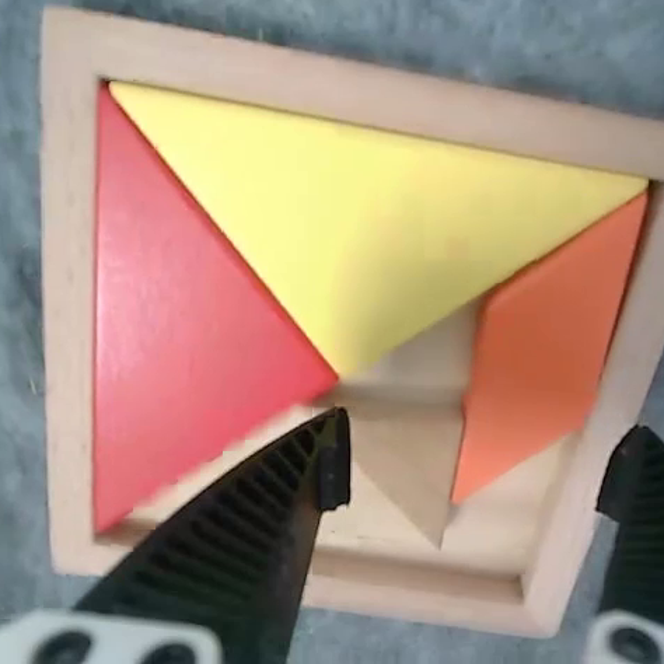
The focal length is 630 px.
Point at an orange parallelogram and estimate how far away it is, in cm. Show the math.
Location: (541, 343)
Edges: (477, 327), (605, 363)
Size in the image = √((605 - 477)² + (363 - 327)²) = 133 px
True size ≈ 2.8 cm
Distance = focal length · true size / size in the image = 630 · 2.8 / 133 = 13.3 cm
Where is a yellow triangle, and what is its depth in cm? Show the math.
Location: (364, 222)
Edges: (334, 370), (379, 130)
Size in the image = √((379 - 334)² + (370 - 130)²) = 244 px
True size ≈ 4.9 cm
Distance = focal length · true size / size in the image = 630 · 4.9 / 244 = 12.7 cm
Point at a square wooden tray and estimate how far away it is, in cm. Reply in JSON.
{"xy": [69, 271], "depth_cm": 12.7}
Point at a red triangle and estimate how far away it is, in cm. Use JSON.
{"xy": [177, 320], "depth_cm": 13.1}
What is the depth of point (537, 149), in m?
0.117
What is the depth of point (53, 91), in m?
0.115
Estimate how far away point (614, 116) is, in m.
0.115
